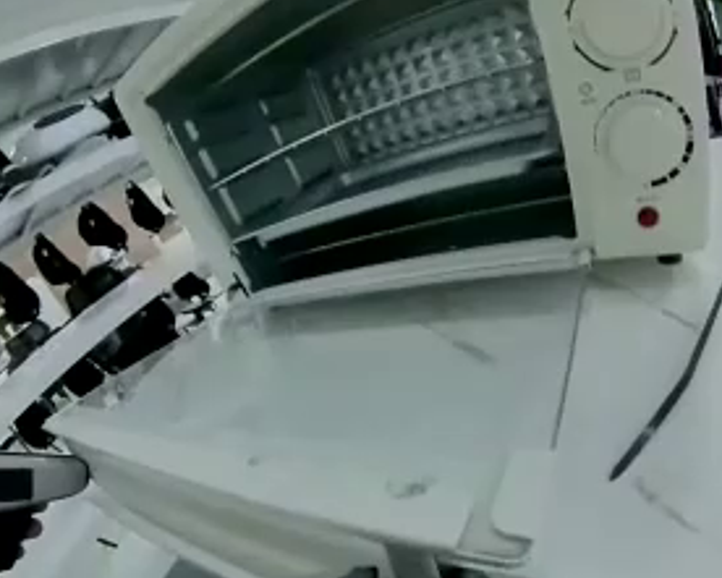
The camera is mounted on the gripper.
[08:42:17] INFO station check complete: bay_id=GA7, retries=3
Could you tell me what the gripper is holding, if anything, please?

Nothing that can be seen

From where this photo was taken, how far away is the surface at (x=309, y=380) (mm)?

~266 mm

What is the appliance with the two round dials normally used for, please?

Baking, toasting or heating food

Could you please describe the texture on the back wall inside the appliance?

Raised, bumpy grid pattern

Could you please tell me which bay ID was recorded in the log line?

The recorded bay ID is GA7.

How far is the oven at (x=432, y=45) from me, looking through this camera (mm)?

~420 mm

